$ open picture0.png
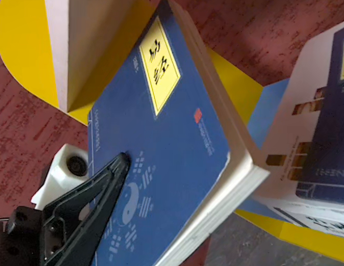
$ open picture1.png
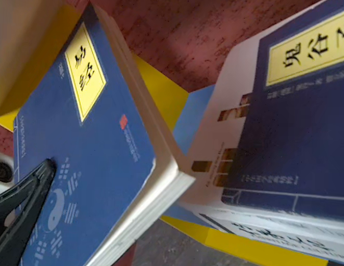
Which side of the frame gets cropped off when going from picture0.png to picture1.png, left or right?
left
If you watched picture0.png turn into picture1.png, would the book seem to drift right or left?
left
